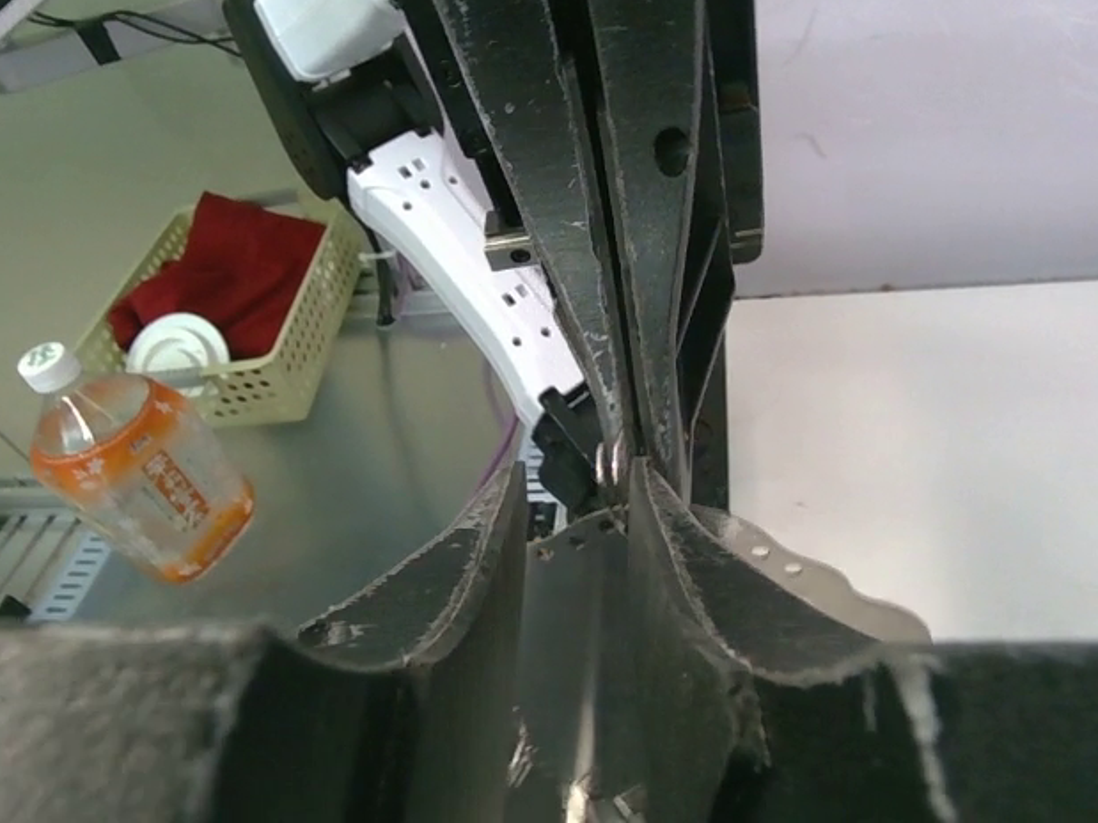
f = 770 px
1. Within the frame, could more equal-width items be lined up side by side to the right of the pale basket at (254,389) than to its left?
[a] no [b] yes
b
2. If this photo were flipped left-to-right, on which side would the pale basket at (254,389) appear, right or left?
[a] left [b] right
b
